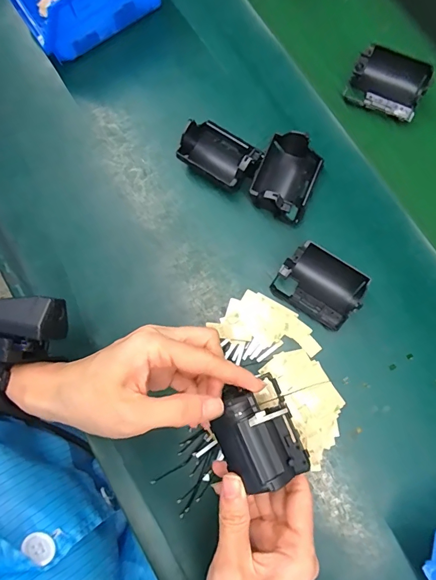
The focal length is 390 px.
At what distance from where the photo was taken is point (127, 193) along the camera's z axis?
38.6 centimetres

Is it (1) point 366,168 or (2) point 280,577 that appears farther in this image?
(1) point 366,168

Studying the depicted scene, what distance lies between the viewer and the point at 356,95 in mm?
391

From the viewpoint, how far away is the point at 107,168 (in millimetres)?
390

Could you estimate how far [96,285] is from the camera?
14.68 inches

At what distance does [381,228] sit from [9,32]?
45.3 cm

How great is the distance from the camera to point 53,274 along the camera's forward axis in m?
0.38

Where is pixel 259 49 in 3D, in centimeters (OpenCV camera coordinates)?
(4.2, -24.4, 39.5)

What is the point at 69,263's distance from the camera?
376 millimetres

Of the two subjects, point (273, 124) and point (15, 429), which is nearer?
point (15, 429)

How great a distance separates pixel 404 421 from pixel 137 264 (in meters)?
0.28

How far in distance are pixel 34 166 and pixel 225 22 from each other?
0.817 ft

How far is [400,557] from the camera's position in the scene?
0.32 m

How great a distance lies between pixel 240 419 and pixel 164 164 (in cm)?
25.7

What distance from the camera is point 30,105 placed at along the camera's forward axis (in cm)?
41.3

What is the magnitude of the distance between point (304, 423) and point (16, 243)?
1.050ft

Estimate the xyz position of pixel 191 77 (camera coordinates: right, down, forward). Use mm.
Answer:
(-28, -221, 404)

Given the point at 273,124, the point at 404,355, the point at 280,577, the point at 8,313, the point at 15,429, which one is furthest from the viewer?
the point at 273,124

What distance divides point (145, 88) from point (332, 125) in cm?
19.5

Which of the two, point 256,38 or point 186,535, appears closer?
point 186,535

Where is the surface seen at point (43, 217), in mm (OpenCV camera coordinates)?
(-172, -71, 383)

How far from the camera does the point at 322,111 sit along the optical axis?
37.9cm

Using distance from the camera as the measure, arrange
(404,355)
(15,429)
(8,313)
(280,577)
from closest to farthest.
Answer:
1. (280,577)
2. (8,313)
3. (15,429)
4. (404,355)
